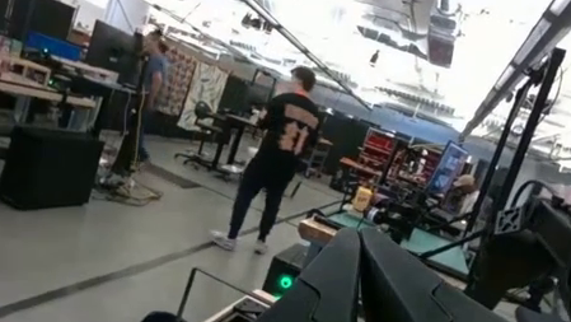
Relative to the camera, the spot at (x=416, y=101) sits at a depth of 5.16 m.
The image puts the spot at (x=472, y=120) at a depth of 4.65 m.
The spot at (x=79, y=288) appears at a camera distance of 2.40 m.
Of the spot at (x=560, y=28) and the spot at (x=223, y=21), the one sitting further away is the spot at (x=223, y=21).
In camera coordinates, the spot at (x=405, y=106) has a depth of 5.22 m.
